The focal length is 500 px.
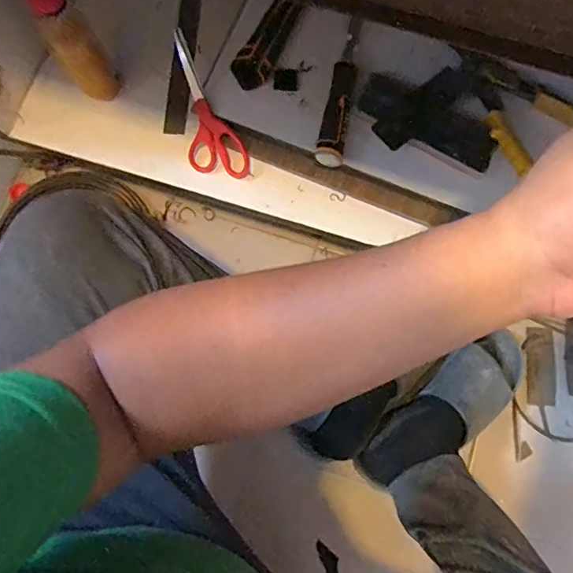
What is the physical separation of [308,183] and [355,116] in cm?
10.5

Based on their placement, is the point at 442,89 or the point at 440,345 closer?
the point at 440,345

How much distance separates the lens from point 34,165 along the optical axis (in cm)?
82.7

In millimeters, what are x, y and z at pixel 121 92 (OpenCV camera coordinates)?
(-234, -277, 717)

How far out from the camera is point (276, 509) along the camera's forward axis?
2.424 ft

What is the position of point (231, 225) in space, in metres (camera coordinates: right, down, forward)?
(-0.085, -0.098, 0.803)

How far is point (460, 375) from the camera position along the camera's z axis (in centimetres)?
66.7

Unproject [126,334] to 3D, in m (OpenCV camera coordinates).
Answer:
(-0.088, 0.026, 0.285)

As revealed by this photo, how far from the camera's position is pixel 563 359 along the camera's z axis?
745 mm

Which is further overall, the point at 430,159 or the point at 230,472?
the point at 230,472

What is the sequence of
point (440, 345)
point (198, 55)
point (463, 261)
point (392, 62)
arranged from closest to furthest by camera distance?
point (463, 261) < point (440, 345) < point (392, 62) < point (198, 55)

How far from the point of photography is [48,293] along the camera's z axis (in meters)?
0.460

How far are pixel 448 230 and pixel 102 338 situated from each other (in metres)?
0.194

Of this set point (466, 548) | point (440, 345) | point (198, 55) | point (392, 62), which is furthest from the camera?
point (198, 55)

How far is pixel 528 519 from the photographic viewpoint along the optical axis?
723 mm

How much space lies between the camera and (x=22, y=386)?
24.8 cm

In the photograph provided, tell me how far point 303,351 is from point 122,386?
3.81 inches

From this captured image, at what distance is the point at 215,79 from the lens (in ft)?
2.062

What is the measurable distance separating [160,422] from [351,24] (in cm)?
53.8

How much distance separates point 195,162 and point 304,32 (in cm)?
21.5

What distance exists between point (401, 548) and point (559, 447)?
0.271 meters

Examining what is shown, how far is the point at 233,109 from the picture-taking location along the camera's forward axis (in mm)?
628

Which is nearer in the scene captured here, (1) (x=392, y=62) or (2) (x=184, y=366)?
(2) (x=184, y=366)
